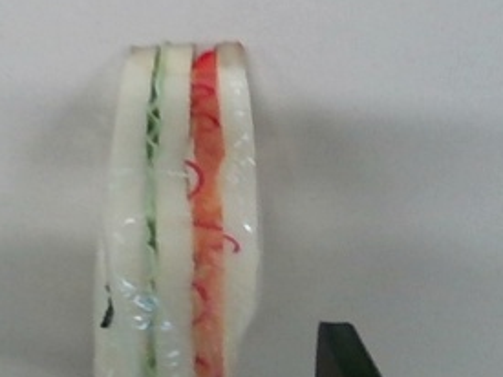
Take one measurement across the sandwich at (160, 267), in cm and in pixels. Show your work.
Actual span ≈ 5.9 cm
Opposite edges: (96, 264), (261, 272)
Span in the image = √((261 - 96)² + (272 - 264)²) = 165 px
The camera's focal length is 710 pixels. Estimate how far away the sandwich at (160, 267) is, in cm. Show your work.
Depth = focal length · actual span / span in the image = 710 · 5.9 / 165 = 25.4 cm
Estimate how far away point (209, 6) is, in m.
0.28
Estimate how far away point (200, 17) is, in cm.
28.4
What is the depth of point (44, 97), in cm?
28.9
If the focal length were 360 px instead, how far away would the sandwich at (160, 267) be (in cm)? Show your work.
Depth = focal length · actual span / span in the image = 360 · 5.9 / 165 = 12.9 cm
